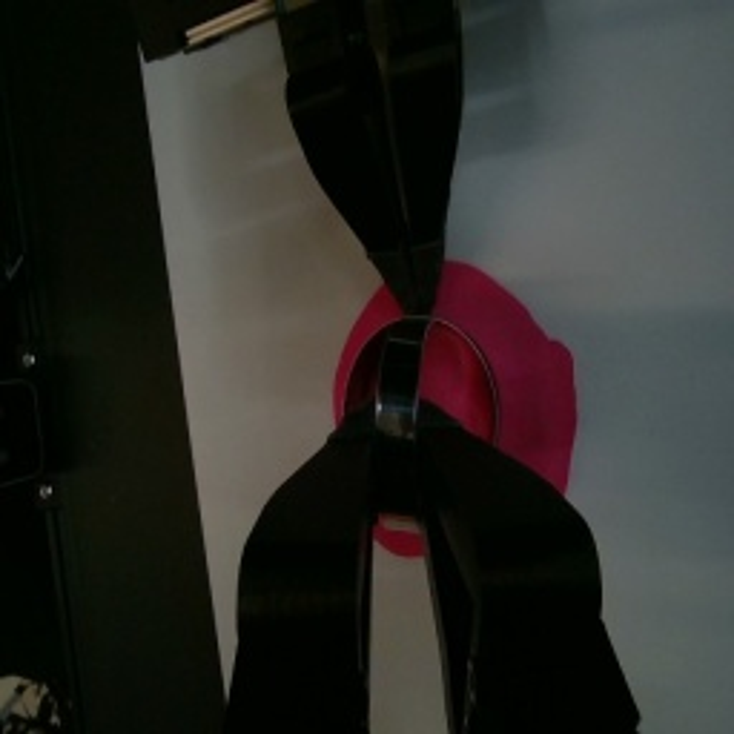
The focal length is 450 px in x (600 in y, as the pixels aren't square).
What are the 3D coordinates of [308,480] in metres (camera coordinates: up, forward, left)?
(-0.017, 0.093, 0.012)

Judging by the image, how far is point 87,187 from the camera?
0.828ft

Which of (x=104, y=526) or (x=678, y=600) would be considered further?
(x=104, y=526)

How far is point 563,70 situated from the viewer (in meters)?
0.183

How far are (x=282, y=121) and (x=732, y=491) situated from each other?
0.227m

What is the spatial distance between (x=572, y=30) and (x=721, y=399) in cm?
12.5

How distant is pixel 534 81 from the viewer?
18.6 centimetres

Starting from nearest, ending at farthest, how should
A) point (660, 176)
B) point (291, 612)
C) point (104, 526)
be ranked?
point (291, 612)
point (660, 176)
point (104, 526)

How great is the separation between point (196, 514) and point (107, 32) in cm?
20.4

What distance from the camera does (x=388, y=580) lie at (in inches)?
8.40

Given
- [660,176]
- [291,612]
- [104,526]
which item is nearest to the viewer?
[291,612]

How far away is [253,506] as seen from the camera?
9.13 inches

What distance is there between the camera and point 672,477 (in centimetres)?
17.9

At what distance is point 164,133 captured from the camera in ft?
0.776

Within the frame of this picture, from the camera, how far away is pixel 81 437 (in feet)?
0.859

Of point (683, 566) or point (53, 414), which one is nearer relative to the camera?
point (683, 566)

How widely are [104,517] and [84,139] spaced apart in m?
0.163

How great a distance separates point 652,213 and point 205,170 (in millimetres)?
206

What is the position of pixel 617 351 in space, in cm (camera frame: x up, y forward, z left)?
(0.5, 18.2, -10.4)

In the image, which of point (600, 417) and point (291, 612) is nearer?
point (291, 612)

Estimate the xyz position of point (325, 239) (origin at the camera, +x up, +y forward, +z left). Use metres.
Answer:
(0.046, 0.215, 0.018)

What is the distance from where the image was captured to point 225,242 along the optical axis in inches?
9.03

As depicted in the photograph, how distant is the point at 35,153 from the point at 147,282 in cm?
9.7
